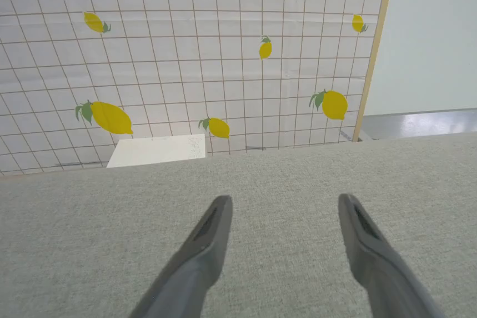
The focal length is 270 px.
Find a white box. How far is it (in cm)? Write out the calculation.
Pixel: (158, 149)
Edges: (112, 154), (205, 145)
Apparent size = sqrt((205 - 112)^2 + (154 - 145)^2) = 93 px
Physical size ≈ 22.4 cm
Distance = focal length * physical size / apparent size = 270 * 22.4 / 93 = 65.0 cm
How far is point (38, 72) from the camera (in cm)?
57.8
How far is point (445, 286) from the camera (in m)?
0.14
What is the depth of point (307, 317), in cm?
13.0
